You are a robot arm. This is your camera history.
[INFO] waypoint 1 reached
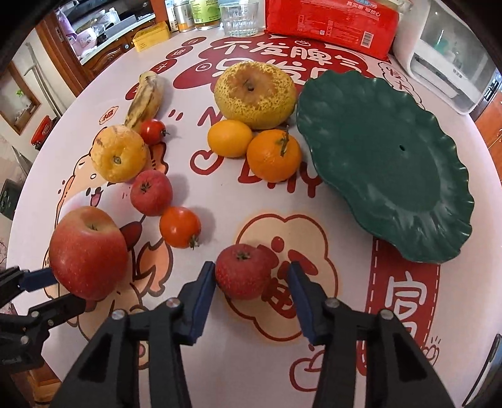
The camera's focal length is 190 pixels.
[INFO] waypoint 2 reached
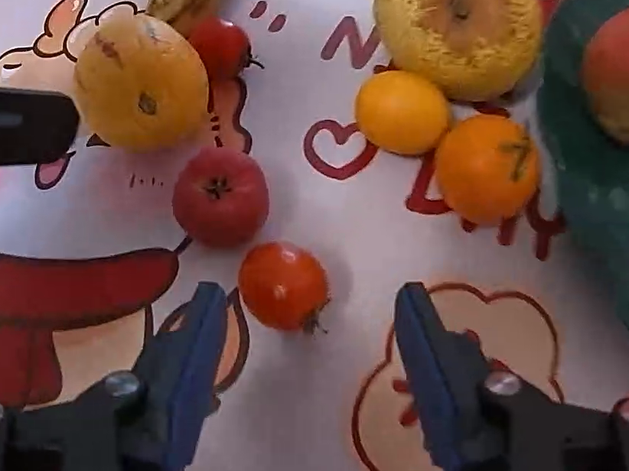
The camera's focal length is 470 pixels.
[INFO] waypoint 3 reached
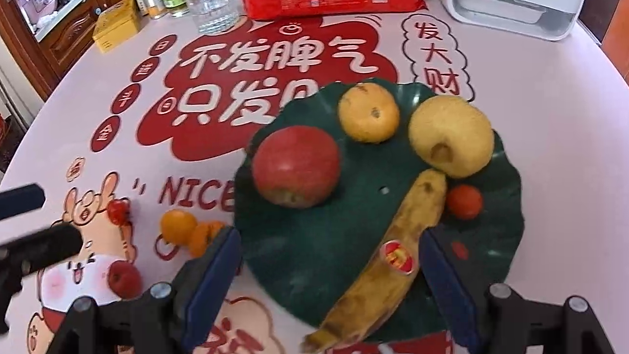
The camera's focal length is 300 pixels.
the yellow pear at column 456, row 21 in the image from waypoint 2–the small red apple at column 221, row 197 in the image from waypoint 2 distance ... 106 mm.
